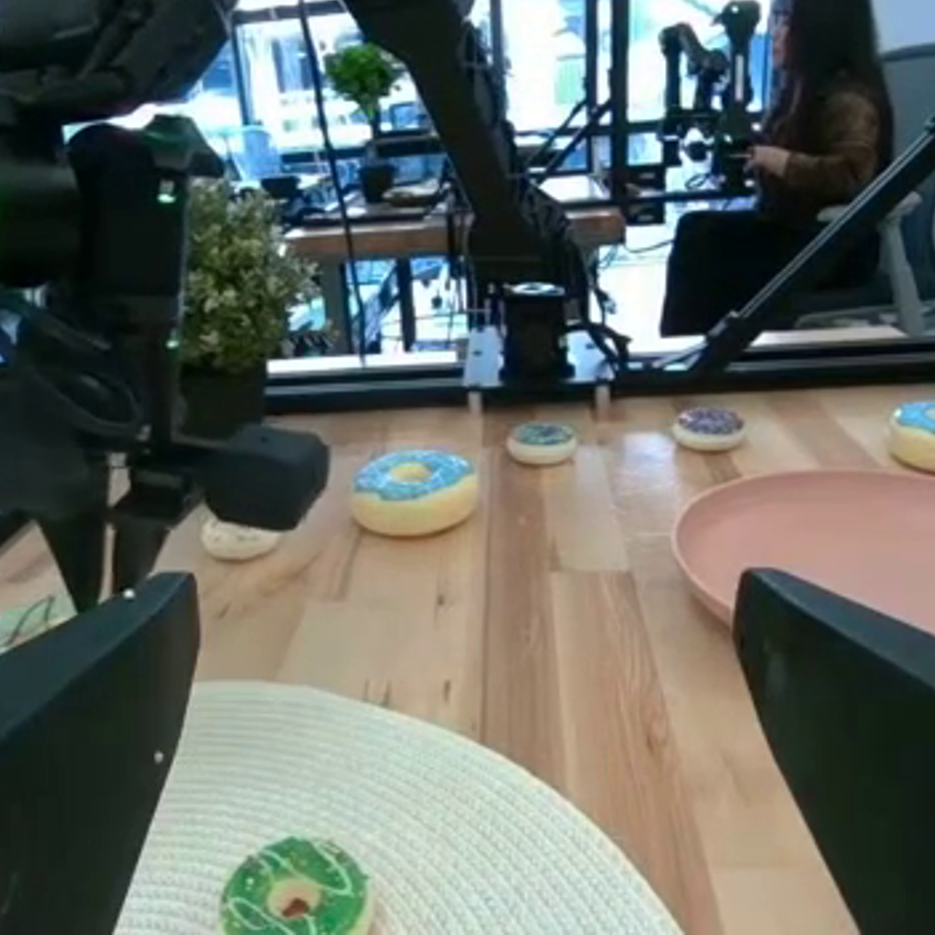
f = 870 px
Depth to the green donut at (297, 893), please. (Unit: metres) Reply in plain English.
Roughly 0.274m from the viewpoint.
Depth to the mint-iced donut at (416, 486), please. (Unit: metres) Reply in plain English.
Roughly 0.532m from the viewpoint.
need width of the mint-iced donut at (416, 486)
(Unit: metres) Reply in plain English.
Somewhere near 0.078m.
